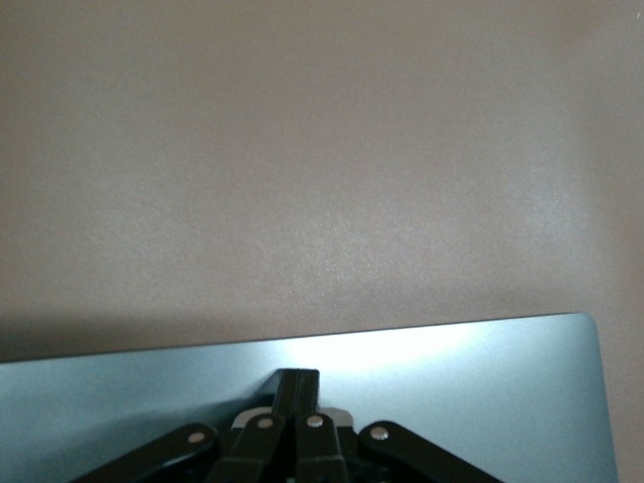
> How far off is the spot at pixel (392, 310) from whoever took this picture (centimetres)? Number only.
18.8
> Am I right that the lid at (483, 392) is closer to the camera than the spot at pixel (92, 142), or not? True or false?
False.
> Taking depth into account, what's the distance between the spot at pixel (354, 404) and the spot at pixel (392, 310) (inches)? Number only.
1.8
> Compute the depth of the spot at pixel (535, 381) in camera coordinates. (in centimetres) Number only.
19.7
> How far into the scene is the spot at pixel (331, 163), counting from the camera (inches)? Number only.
7.5
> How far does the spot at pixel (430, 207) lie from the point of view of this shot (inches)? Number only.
7.9
